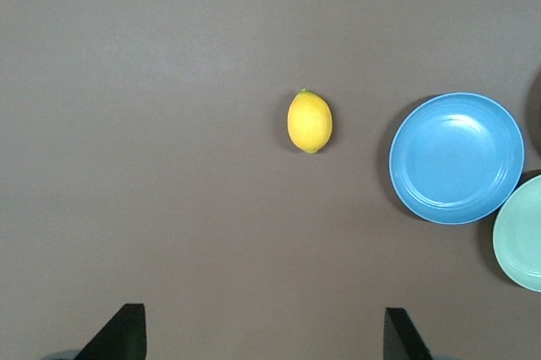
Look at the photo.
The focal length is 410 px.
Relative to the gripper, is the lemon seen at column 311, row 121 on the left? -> no
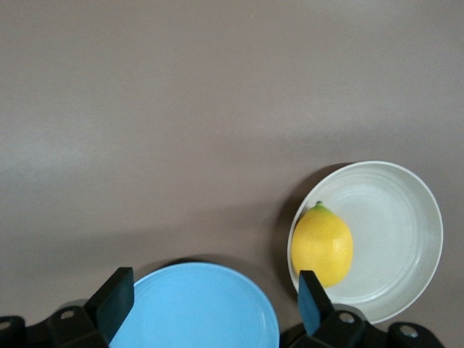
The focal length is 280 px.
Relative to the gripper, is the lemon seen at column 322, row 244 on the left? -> no
